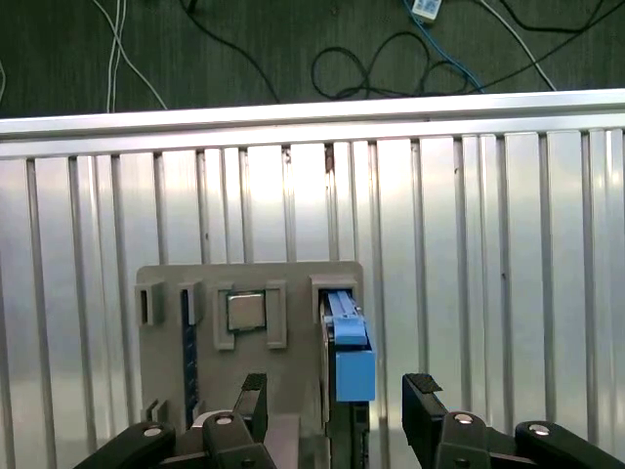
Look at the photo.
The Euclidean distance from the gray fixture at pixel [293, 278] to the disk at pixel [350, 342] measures 15.8 centimeters.
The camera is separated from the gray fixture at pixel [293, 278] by 35.4 centimeters.
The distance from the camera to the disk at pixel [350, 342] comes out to 20.1 centimeters.
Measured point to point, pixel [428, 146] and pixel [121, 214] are 29.6 centimeters apart.
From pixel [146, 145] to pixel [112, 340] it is 18.7 centimeters.
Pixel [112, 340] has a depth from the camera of 36.5 centimeters.
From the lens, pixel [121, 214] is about 36.6 centimeters away.
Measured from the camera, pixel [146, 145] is 36.0 centimeters away.
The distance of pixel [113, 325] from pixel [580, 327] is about 44.3 centimeters.
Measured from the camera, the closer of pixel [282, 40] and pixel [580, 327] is pixel [580, 327].
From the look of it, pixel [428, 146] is 36.1 centimeters from the camera.
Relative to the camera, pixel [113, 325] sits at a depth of 36.4 centimeters.
